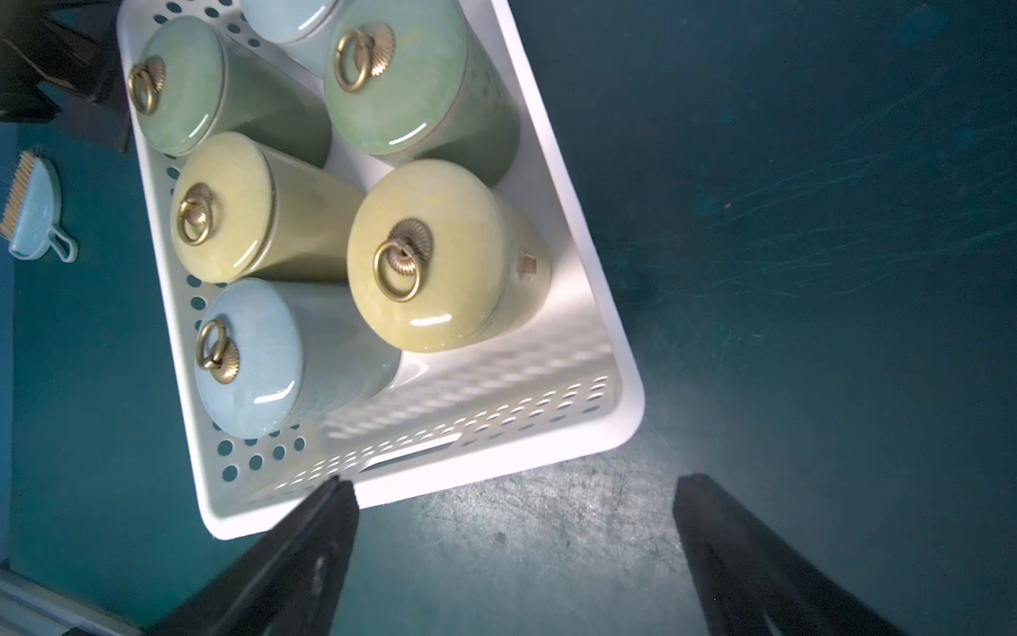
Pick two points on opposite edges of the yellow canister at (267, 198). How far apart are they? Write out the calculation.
True size ≈ 6.2 cm
Edge pixels: (251, 274), (278, 152)
Size in the image = sqrt((278 - 251)^2 + (274 - 152)^2) = 125 px
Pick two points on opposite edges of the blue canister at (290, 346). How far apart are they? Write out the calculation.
True size ≈ 7.2 cm
Edge pixels: (268, 282), (314, 417)
Size in the image = sqrt((314 - 268)^2 + (417 - 282)^2) = 143 px
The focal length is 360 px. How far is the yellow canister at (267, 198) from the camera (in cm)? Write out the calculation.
Depth = focal length * true size / size in the image = 360 * 6.2 / 125 = 17.9 cm
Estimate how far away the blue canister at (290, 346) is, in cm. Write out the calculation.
Depth = focal length * true size / size in the image = 360 * 7.2 / 143 = 18.1 cm
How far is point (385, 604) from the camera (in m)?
0.26
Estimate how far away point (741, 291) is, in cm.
19.4
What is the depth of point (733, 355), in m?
0.19
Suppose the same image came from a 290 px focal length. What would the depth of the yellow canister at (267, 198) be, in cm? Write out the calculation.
Depth = focal length * true size / size in the image = 290 * 6.2 / 125 = 14.4 cm
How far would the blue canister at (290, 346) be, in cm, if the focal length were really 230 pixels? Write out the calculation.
Depth = focal length * true size / size in the image = 230 * 7.2 / 143 = 11.6 cm
